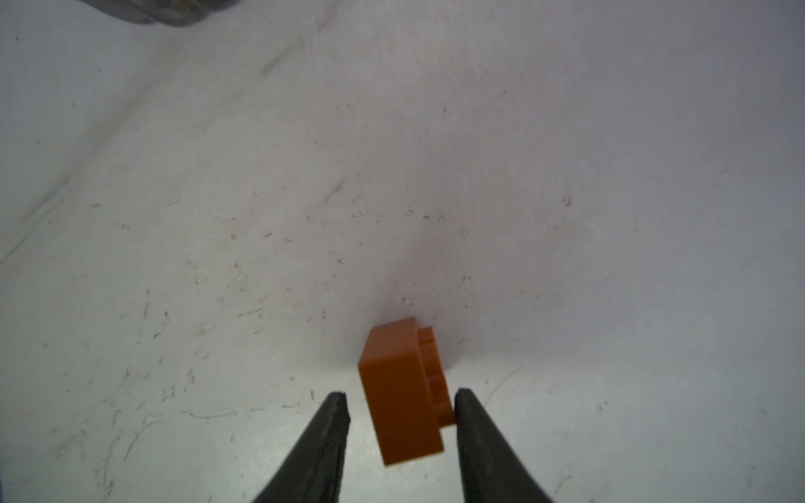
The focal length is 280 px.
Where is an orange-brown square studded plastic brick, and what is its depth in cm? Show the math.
Position in the image: (398, 365)
Opposite edges: (367, 399), (445, 379)
Span in the image = sqrt((445 - 367)**2 + (399 - 379)**2) = 81 px
Actual span ~ 2.5 cm
Distance = focal length * actual span / span in the image = 280 * 2.5 / 81 = 8.6 cm
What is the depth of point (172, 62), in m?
0.113
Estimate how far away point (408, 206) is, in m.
0.113
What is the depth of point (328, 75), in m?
0.111
